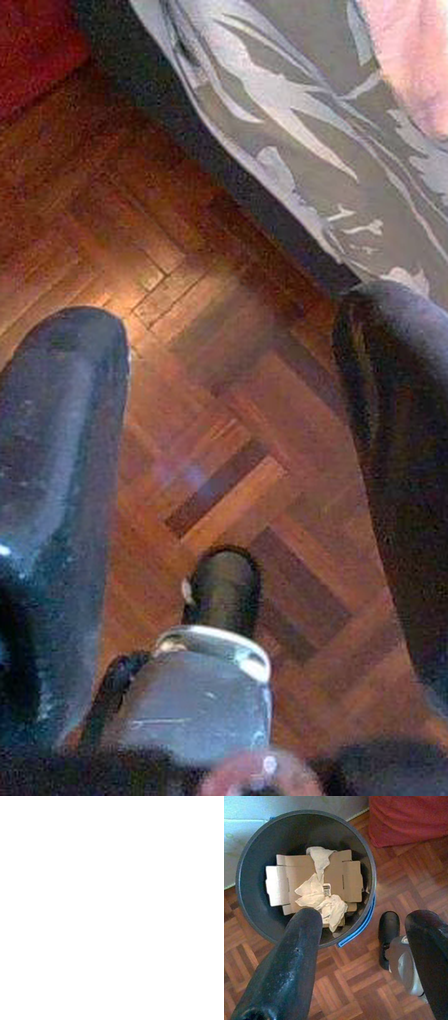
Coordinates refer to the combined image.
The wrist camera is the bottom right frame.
Which of the parquet floor at (354, 983) and the dark bin at (260, 913) is at the front, depth-wise?
(1) the dark bin
(2) the parquet floor
Answer: 1
i need the depth for the point at (445, 896)
(1) 316 mm
(2) 621 mm
(3) 161 mm
Answer: 2
Which of the point at (391, 826) and the point at (343, 936) is at the greater distance from the camera?
(1) the point at (391, 826)
(2) the point at (343, 936)
Answer: 1
Farther one, the point at (309, 999) or the point at (355, 907)?
(1) the point at (309, 999)
(2) the point at (355, 907)
Answer: 2
For this image, determine the depth of the point at (396, 839).
(1) 1069 mm
(2) 328 mm
(3) 592 mm
(4) 1929 mm
Answer: 3
